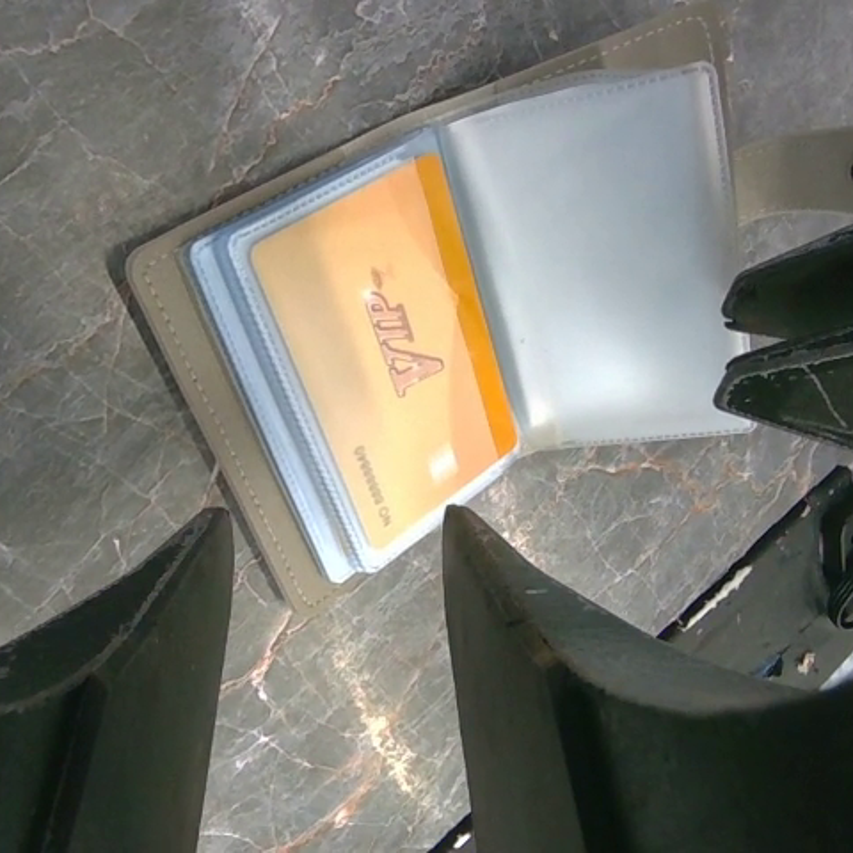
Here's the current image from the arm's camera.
(1) Given the gripper's current pointing direction, how far ahead of the fingertips is the gold VIP credit card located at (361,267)?
Solution: 5.9 cm
(2) How far must I translate sideways so my jaws align with the gold VIP credit card?
Solution: 0.6 cm right
